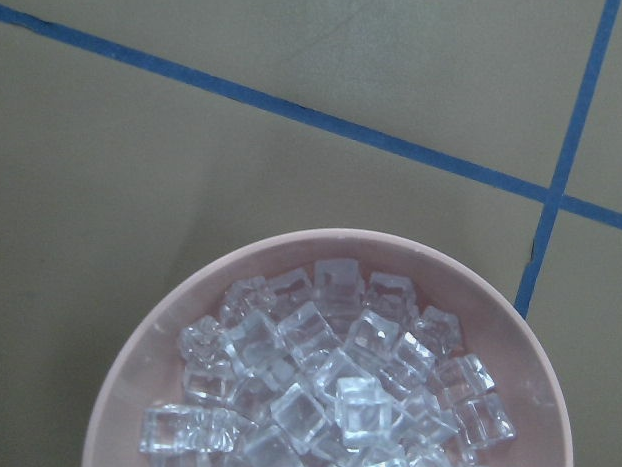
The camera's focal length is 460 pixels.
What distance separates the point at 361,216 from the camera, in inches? 11.5 in
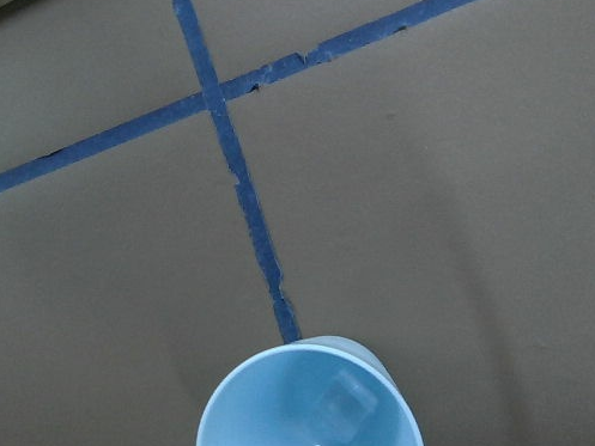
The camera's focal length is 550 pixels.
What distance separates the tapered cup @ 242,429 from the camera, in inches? 8.4 in
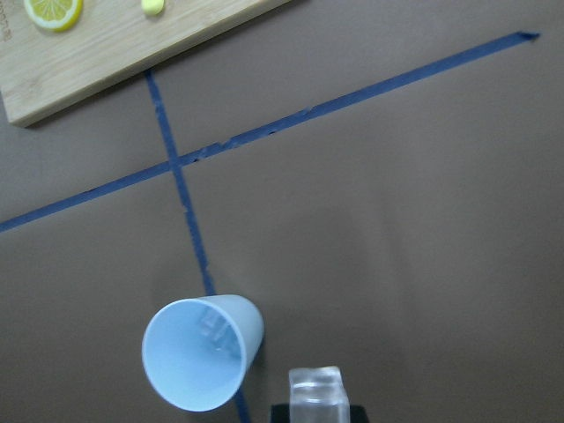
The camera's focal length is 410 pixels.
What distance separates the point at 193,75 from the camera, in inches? 14.9 in
